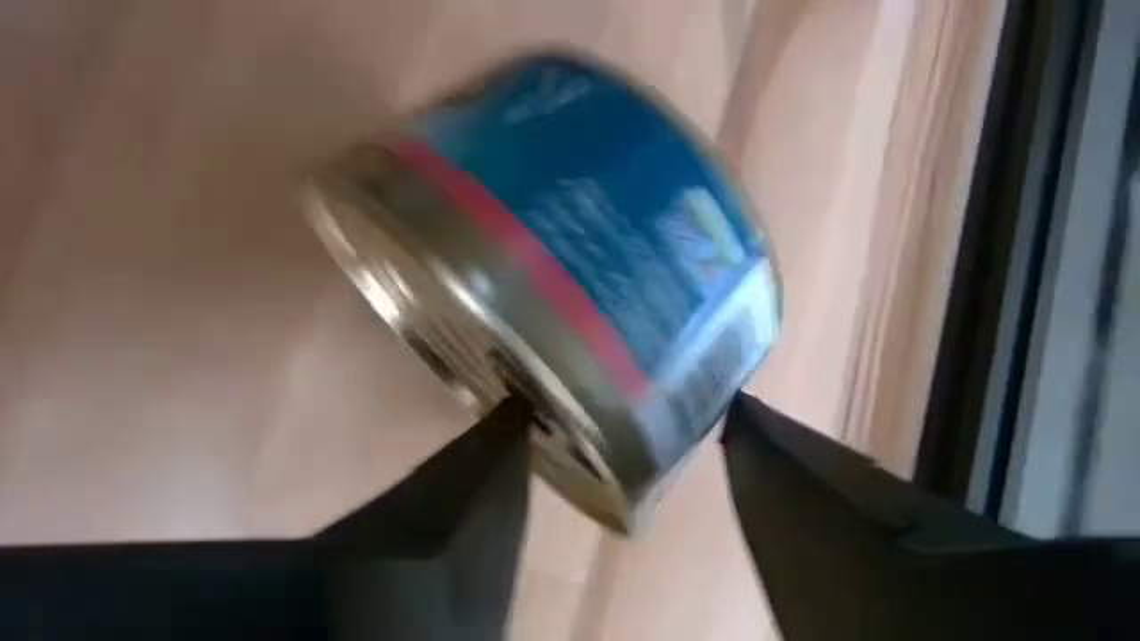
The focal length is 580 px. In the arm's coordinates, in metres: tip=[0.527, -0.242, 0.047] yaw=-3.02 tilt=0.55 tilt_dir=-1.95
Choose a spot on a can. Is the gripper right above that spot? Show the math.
Can: at (537, 228)
Going straight down, the gripper lands at: (638, 418)
Gap right in the picture ≈ -0.026 m
Gap up in the picture ≈ 0.027 m
Picture right, in the arm's axes = (cos(yaw), sin(yaw)) = (cos(-3.02), sin(-3.02)) = (-0.993, -0.121)
Picture up, in the arm's axes = (-sin(yaw), cos(yaw)) = (0.121, -0.993)
Move = gap right × picture right + gap up × picture up = -0.026 × (-0.993, -0.121) + 0.027 × (0.121, -0.993) = (0.029, -0.024) m
New position = tip + move = (0.527, -0.242) + (0.029, -0.024) = (0.556, -0.266) m
Length of the move = √(0.029² + (-0.024)²) = 0.038 m
Lined up (within 0.02 m)? 0.038 ≥ 0.02, so no
